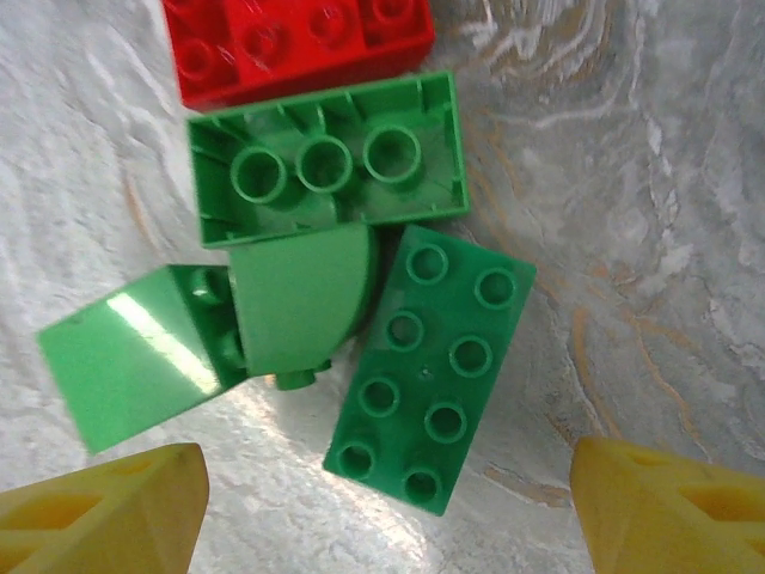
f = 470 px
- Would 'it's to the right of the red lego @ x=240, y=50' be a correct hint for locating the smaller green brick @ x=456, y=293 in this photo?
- Yes
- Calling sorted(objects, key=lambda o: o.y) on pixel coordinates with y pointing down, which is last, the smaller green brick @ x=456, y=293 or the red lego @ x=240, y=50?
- The smaller green brick
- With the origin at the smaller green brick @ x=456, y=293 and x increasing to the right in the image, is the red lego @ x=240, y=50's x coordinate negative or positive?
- Negative
